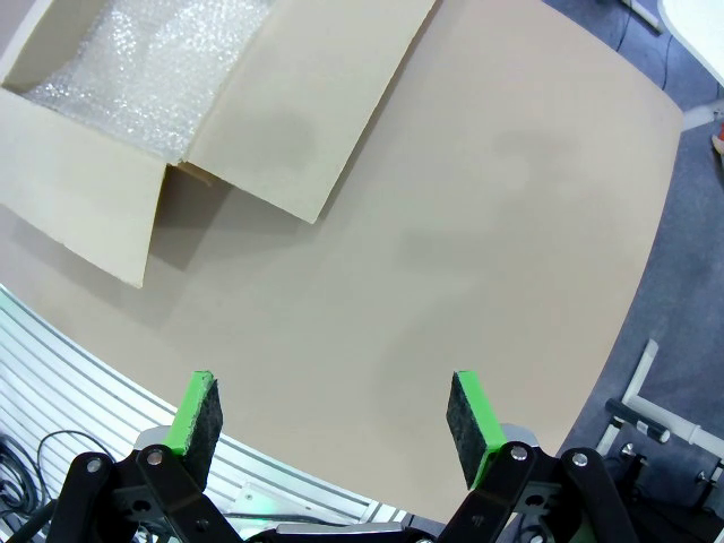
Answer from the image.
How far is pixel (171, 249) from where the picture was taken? 37.4 cm.
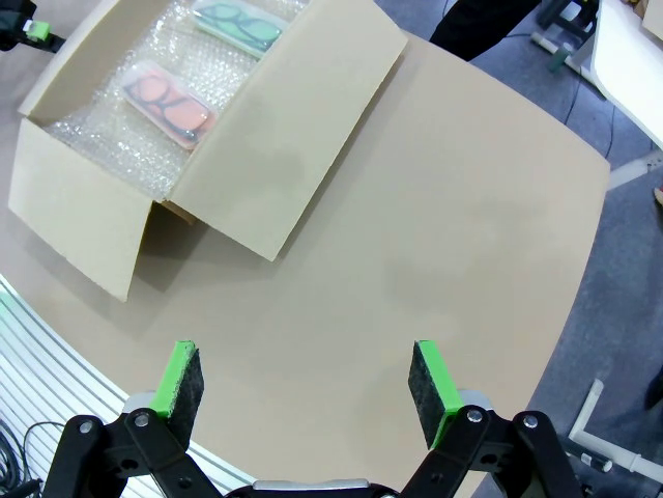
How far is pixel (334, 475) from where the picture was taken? 37.6 cm.
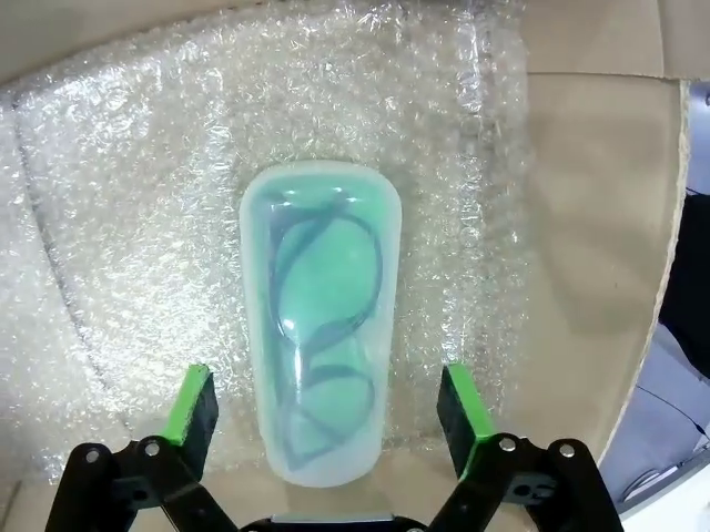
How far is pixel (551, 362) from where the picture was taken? 15.7 cm.
